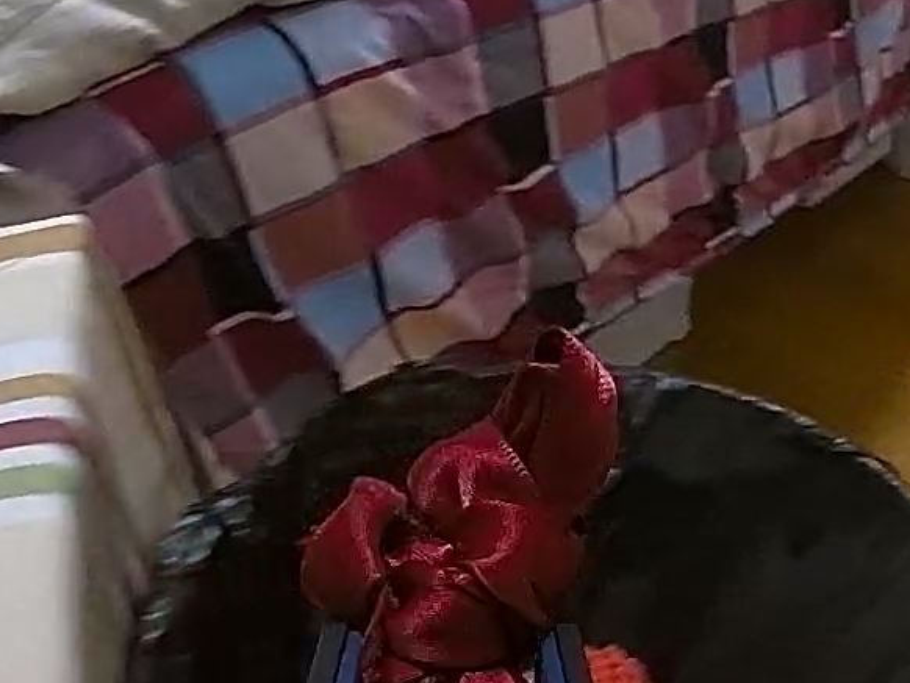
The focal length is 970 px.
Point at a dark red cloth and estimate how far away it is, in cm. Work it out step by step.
Position in the image: (454, 569)
Edges: (305, 541), (561, 598)
Apparent size = sqrt((561 - 305)**2 + (598 - 541)**2) = 262 px
Real size ~ 3.3 cm
Distance from the camera = focal length * real size / apparent size = 970 * 3.3 / 262 = 12.2 cm
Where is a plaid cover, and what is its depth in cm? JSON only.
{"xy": [480, 153], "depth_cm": 67.4}
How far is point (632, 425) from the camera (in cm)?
35.9
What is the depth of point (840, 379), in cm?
118.7
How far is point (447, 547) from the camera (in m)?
0.122
